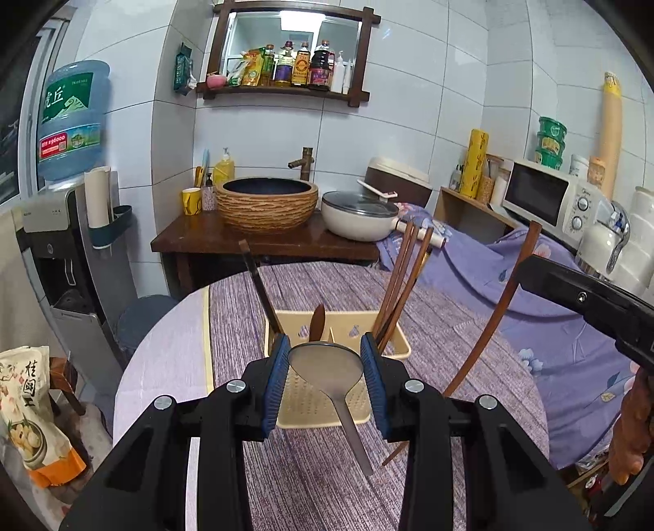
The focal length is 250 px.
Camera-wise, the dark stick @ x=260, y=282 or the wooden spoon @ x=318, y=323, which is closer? Looks like the dark stick.
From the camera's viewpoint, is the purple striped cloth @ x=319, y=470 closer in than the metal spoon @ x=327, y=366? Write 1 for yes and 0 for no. 0
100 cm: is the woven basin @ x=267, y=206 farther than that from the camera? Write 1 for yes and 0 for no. 0
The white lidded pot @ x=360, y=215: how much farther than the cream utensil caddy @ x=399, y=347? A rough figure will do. The gap is 52 cm.
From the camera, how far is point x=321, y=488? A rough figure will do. The depth is 22 cm.
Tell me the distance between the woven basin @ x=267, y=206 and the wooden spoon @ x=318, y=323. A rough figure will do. About 57 cm apart.
